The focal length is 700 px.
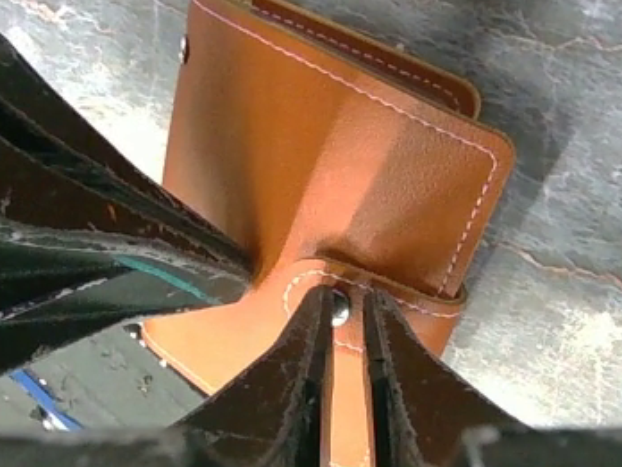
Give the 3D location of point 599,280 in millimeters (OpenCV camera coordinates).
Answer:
(61, 10, 145)

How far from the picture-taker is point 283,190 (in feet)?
0.514

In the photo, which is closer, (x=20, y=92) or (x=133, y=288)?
(x=20, y=92)

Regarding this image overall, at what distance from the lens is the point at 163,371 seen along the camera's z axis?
23.2 centimetres

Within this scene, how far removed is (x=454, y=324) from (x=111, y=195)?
0.251 feet

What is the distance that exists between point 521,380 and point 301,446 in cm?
10.5

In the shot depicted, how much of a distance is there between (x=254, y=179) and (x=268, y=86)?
23mm

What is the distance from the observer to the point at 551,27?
0.131 metres

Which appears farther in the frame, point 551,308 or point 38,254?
point 551,308

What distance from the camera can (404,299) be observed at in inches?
5.88

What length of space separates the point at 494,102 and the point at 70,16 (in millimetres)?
122

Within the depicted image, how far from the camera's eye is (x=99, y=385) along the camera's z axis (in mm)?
252

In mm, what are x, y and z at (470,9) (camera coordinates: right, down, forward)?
(32, -45, 138)

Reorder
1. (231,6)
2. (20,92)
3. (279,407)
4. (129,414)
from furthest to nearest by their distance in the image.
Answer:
1. (129,414)
2. (231,6)
3. (20,92)
4. (279,407)

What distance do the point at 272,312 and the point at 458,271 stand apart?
50 millimetres

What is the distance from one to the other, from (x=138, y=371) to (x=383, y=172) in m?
0.134

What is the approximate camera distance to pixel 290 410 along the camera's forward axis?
8.5cm

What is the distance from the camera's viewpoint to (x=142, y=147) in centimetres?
20.0

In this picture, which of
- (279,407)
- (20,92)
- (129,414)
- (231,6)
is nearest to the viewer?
(279,407)

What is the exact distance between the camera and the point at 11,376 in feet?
0.898

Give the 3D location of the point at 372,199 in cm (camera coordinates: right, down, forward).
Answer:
(1.3, -0.7, 14.5)

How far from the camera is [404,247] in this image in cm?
14.6

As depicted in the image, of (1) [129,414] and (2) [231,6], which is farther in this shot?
(1) [129,414]
